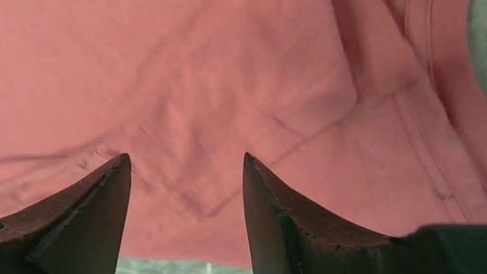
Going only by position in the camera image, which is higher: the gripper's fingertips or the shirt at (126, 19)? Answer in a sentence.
In the camera image, the shirt at (126, 19) appears higher than the gripper's fingertips.
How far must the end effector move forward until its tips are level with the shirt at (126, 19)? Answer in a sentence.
That'd be 0.141 metres.
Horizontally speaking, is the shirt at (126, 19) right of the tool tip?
no
